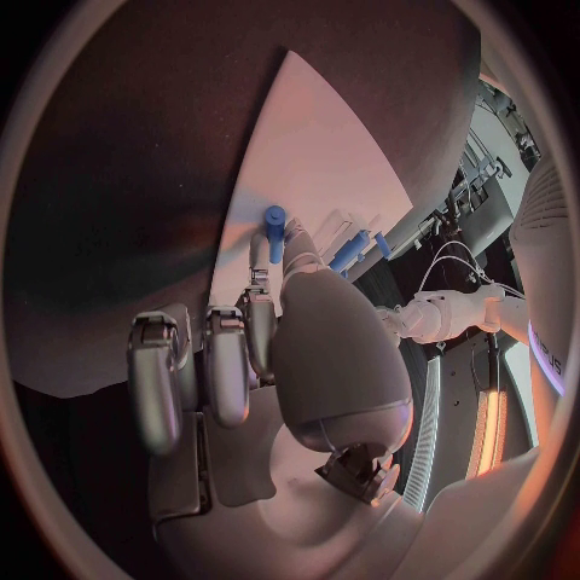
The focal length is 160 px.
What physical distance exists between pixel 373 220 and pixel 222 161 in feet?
0.75

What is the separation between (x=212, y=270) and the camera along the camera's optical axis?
0.14 meters

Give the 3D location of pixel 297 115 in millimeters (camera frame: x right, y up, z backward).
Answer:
(6, 70, -63)

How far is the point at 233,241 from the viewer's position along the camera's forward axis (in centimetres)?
11.6

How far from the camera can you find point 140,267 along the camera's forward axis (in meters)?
0.09

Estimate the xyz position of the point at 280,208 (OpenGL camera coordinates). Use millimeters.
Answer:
(-3, 46, -108)

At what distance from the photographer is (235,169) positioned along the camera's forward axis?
0.08m

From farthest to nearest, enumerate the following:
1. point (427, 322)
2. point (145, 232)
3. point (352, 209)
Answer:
point (427, 322) > point (352, 209) > point (145, 232)

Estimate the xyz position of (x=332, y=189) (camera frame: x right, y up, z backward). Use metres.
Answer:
(0.040, 0.068, -0.124)

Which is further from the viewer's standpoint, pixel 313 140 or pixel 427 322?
pixel 427 322

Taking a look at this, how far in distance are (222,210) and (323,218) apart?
0.10m

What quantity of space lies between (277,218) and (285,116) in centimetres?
5.4

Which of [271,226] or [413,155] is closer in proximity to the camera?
[271,226]

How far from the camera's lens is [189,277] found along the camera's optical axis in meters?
0.12

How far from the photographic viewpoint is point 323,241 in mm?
174

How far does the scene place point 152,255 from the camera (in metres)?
0.09

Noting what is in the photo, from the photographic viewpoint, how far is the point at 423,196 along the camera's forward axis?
27.3 centimetres

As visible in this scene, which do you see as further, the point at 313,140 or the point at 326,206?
the point at 326,206

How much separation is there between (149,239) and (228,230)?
0.173ft

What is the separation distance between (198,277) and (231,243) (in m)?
0.04

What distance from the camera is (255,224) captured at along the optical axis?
4.51 inches

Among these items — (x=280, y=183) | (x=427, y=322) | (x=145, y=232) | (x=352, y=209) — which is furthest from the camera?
(x=427, y=322)

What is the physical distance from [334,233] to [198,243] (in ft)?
0.42
